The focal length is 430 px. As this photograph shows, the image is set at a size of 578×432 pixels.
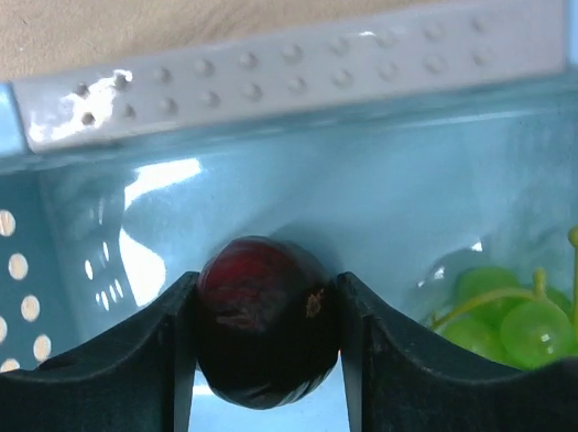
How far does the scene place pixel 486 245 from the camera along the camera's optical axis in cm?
14.5

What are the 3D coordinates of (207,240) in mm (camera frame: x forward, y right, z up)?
(152, -29, -9)

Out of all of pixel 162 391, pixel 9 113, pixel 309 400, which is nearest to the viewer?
pixel 9 113

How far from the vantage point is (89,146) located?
2.75 inches

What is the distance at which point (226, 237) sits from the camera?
15.1cm

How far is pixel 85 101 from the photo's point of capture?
65 millimetres

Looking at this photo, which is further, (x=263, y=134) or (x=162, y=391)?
(x=263, y=134)

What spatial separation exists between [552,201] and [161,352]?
0.419 ft

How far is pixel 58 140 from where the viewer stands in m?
0.066

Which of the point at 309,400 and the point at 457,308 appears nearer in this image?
the point at 457,308

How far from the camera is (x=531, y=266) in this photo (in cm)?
14.6

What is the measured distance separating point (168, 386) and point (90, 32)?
116 millimetres

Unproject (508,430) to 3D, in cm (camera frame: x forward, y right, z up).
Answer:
(4.6, 2.4, -2.3)

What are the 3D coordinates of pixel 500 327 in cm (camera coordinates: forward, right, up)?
(12.6, 6.2, -3.2)

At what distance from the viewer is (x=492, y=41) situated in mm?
59

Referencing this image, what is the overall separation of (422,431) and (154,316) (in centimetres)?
6.4

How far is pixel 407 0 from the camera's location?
13.5 centimetres

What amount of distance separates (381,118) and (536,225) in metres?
0.063

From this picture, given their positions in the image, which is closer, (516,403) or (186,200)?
(516,403)

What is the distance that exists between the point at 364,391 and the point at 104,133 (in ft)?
0.263

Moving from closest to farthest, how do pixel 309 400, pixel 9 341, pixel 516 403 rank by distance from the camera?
pixel 516 403
pixel 9 341
pixel 309 400

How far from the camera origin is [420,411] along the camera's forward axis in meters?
0.064

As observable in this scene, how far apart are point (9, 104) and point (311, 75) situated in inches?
1.82
